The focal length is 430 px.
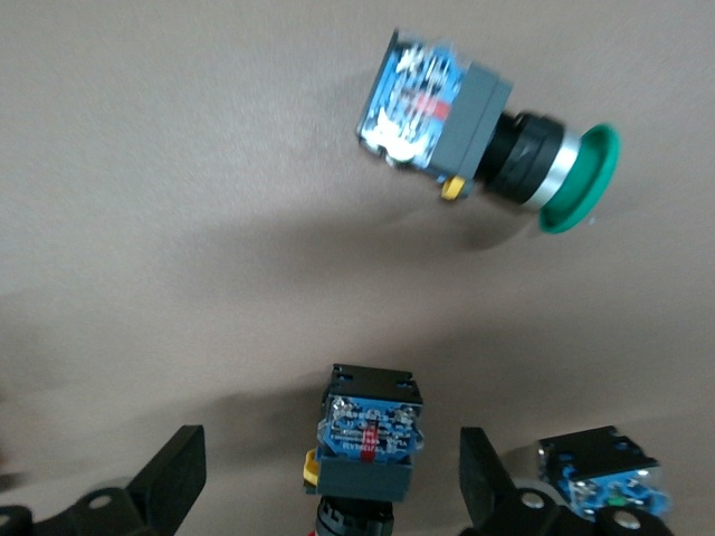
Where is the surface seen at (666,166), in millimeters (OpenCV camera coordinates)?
(117, -41, 165)

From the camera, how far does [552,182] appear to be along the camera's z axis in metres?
0.14

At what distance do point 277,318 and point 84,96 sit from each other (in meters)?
0.11

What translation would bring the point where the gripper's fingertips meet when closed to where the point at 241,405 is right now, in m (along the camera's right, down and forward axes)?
(-0.038, -0.008, 0.011)

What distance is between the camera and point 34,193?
158 millimetres

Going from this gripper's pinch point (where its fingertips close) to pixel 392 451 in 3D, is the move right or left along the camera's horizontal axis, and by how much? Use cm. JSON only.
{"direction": "right", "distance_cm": 2.1}

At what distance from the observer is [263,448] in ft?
0.59

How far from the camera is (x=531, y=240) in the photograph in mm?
168

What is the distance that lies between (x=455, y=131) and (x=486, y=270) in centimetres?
6.0

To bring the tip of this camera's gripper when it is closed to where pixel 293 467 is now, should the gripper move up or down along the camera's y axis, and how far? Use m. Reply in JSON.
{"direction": "down", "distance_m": 0.019}

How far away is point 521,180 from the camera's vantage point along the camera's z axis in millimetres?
138

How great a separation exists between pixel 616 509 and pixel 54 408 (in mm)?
196

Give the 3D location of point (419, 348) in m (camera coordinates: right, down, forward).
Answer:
(0.023, 0.031, 0.174)

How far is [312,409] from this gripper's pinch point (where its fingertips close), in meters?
0.02

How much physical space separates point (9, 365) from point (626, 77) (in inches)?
10.25

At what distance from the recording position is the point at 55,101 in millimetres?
153

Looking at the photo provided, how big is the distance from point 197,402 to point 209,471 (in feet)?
0.10

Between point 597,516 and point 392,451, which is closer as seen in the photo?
point 597,516

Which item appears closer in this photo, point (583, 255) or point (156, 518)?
point (156, 518)

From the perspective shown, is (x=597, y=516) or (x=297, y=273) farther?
(x=297, y=273)

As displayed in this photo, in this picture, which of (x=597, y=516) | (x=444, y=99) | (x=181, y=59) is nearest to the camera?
(x=597, y=516)

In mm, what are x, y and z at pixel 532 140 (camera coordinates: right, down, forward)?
(53, -41, 132)

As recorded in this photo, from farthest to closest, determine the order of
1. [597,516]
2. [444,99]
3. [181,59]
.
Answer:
[181,59], [444,99], [597,516]

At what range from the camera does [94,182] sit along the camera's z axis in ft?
0.52

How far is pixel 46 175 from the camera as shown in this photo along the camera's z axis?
0.16 metres

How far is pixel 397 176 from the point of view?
0.16 meters

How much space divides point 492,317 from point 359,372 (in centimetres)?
5.7
